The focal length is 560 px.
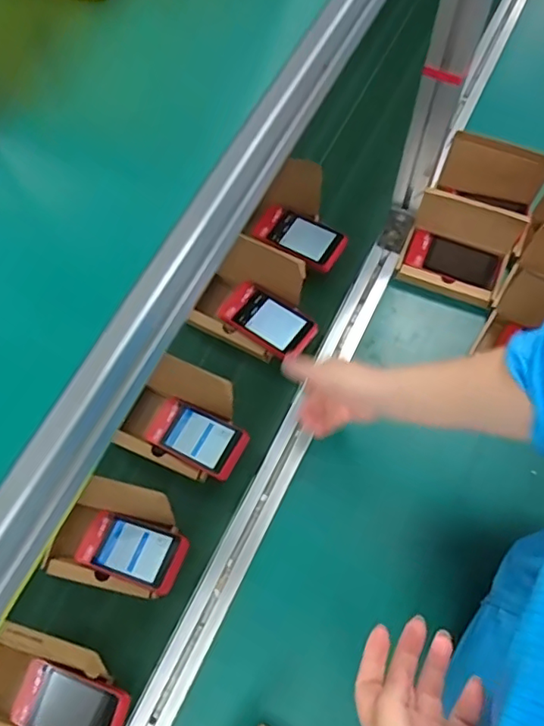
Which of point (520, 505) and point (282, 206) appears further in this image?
point (282, 206)

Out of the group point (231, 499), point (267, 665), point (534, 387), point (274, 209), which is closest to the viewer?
point (534, 387)

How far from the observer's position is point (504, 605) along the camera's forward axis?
0.467 metres

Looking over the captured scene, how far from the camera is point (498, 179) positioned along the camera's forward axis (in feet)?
2.498

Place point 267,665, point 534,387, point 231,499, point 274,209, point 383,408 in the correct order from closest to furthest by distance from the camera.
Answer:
point 534,387 < point 383,408 < point 267,665 < point 231,499 < point 274,209

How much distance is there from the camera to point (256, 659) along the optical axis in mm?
622

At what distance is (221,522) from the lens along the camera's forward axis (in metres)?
0.681

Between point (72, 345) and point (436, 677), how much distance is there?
80.2 cm

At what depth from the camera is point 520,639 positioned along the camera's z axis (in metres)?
0.308

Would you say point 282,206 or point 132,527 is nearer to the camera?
point 132,527

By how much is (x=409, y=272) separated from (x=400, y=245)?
0.194 feet

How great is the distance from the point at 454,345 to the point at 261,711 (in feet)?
1.598

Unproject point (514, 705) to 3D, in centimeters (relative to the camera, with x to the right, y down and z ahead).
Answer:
(12.3, 17.4, 28.5)

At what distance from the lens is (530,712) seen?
27.7 centimetres

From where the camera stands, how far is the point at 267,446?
0.694 metres

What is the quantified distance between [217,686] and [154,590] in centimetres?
12.9

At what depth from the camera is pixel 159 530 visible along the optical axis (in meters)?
0.628

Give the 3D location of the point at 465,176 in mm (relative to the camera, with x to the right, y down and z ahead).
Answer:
(271, -262, 787)

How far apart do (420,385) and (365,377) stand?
0.064m

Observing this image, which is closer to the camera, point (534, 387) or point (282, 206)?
point (534, 387)

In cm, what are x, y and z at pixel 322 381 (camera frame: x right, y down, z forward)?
(5.4, 2.0, 60.2)

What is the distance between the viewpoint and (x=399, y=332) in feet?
2.448

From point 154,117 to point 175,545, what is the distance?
21.98 inches
